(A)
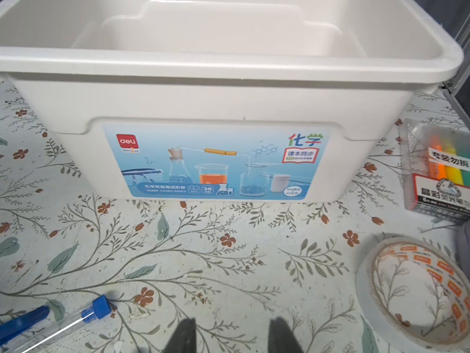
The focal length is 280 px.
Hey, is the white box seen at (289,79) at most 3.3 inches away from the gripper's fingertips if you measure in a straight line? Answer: no
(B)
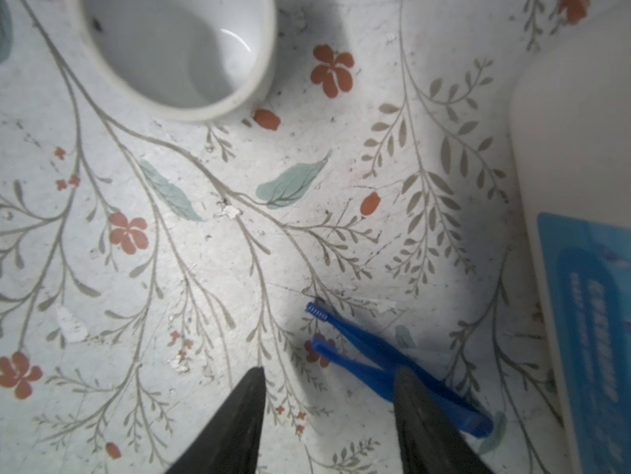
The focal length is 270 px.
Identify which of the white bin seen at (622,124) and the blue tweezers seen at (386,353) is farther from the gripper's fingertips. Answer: white bin
